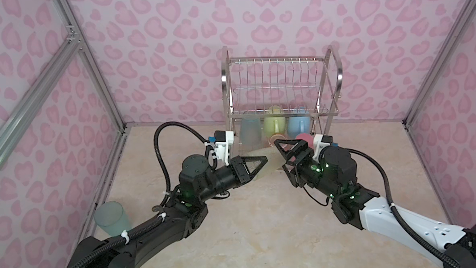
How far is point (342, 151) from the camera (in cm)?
65.4
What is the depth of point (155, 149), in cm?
69.2
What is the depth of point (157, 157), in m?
0.693
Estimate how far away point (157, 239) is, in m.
0.543
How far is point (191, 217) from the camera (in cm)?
62.8
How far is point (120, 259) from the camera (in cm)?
44.9
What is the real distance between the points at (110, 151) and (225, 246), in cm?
63.1
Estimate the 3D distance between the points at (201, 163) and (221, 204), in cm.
39.2
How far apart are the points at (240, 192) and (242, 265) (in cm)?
24.2
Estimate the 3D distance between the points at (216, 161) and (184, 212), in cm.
15.7
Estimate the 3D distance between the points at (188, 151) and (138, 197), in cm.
24.5
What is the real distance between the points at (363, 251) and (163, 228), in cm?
62.5
